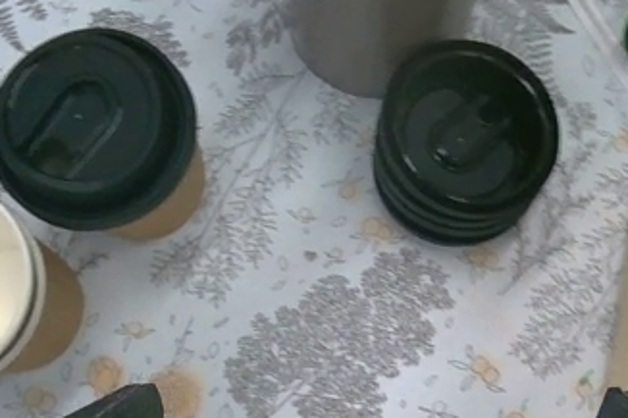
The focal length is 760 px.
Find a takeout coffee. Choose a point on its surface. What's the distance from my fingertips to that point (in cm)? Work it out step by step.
Where the fingertips would meet: pixel (380, 406), depth: about 14.9 cm
Takeout coffee: pixel (91, 126), depth: about 31.2 cm
Forward = object depth - fingertip depth = 31.2 - 14.9 = 16.3 cm
Right of the fingertips: about -12.2 cm
Down from the fingertips: about -9.6 cm
Distance = sqrt(forward^2 + right^2 + down^2) = sqrt(16.3^2 + (-12.2)^2 + (-9.6)^2) = 22.5 cm
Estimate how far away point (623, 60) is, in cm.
42.8
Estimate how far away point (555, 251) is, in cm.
41.9
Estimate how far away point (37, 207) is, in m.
0.314
